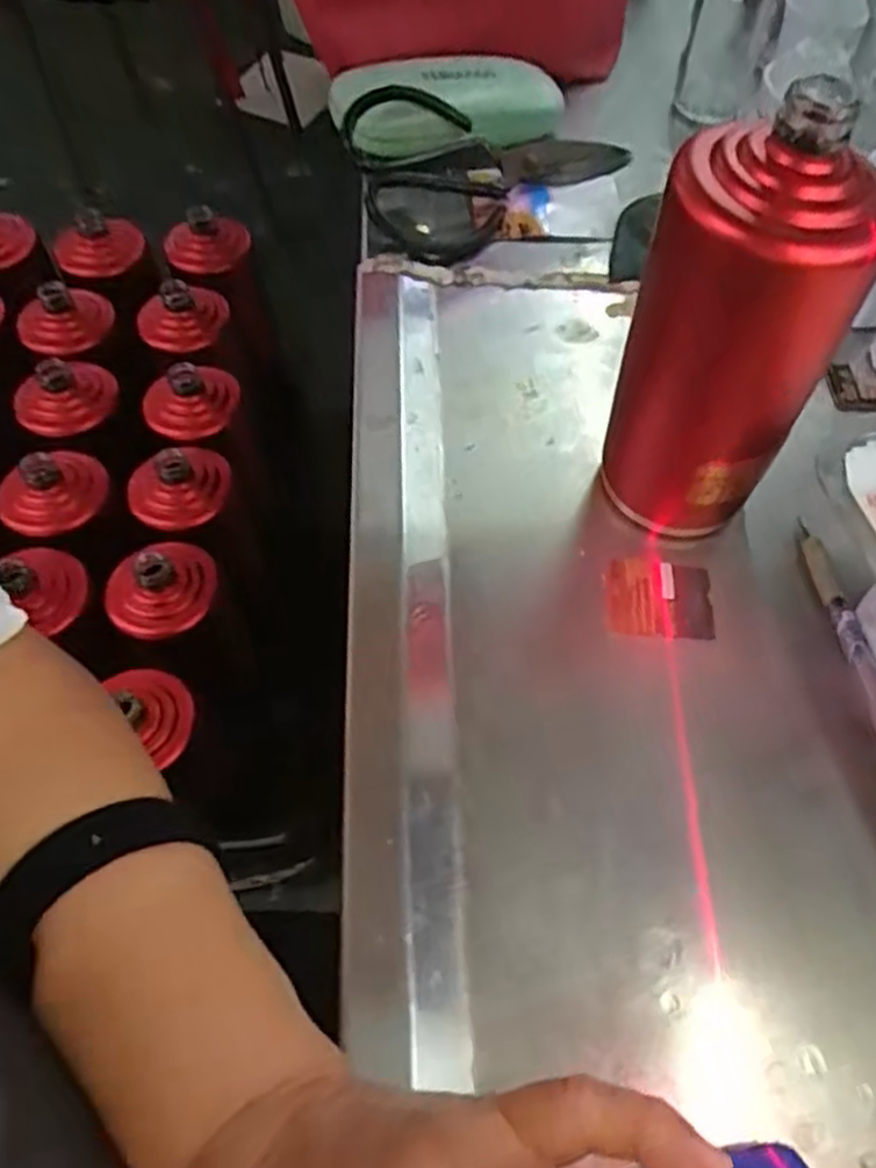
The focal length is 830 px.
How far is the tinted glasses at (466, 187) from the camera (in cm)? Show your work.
Edge pixels: (355, 100), (615, 173)
Actual size ≈ 17.1 cm
Size in pixels = √((615 − 355)² + (173 − 100)²) = 270 px
Depth = focal length × actual size ÷ size in pixels = 830 × 17.1 ÷ 270 = 52.6 cm
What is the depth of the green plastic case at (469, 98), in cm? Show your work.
Edge pixels: (333, 120), (560, 89)
Actual size ≈ 15.1 cm
Size in pixels = √((560 − 333)² + (120 − 89)²) = 229 px
Depth = focal length × actual size ÷ size in pixels = 830 × 15.1 ÷ 229 = 54.7 cm
